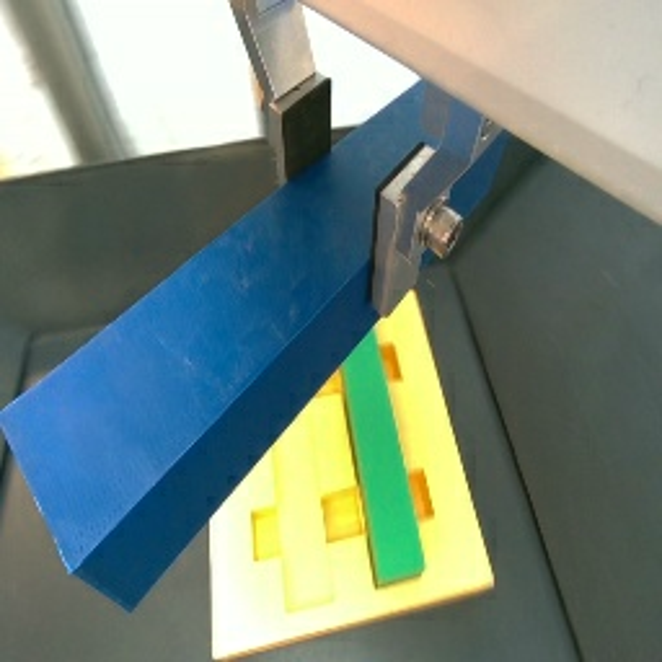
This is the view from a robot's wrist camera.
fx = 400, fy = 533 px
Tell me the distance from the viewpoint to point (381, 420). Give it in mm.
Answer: roughly 358 millimeters
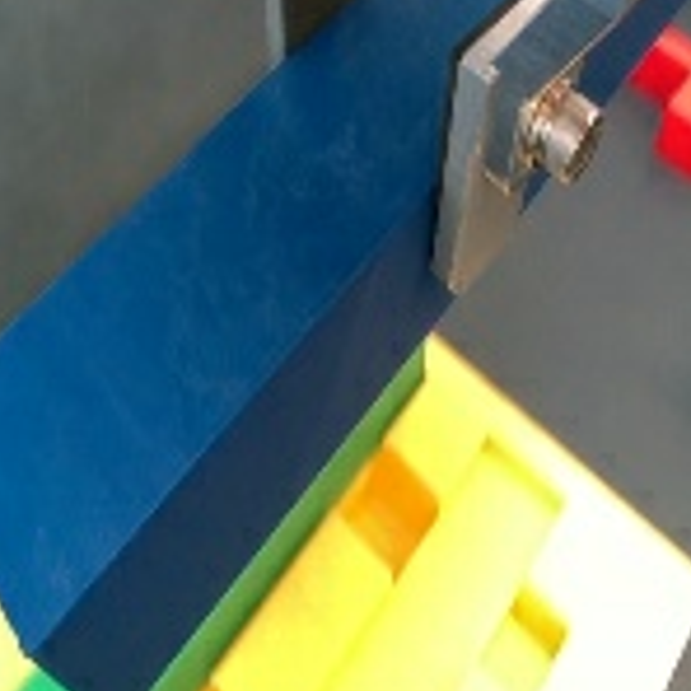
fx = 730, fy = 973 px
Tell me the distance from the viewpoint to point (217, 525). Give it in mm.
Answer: roughly 134 millimeters
